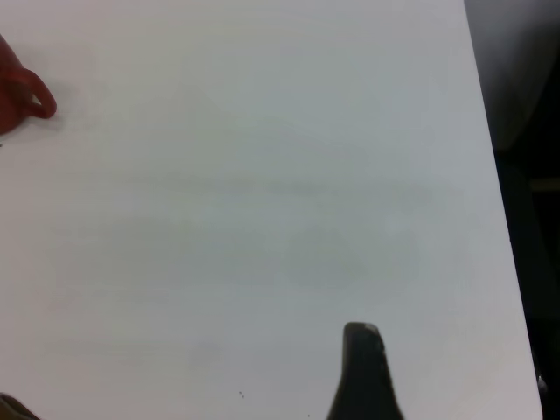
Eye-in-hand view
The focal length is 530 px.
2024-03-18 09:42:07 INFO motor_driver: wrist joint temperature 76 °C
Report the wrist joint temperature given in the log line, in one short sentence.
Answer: The wrist joint temperature is 76 °C.
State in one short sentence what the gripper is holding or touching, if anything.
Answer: The gripper doesn't appear to be holding or touching anything.
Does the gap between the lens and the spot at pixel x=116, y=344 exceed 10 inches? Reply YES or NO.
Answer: YES
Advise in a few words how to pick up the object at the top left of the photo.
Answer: Grasp its handle and keep it upright.
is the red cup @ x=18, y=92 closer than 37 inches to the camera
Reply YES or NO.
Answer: YES
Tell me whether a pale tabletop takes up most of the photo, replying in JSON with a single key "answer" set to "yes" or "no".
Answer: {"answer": "yes"}
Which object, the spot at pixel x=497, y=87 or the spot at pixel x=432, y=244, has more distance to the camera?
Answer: The spot at pixel x=497, y=87
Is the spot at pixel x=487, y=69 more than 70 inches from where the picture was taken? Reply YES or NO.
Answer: NO
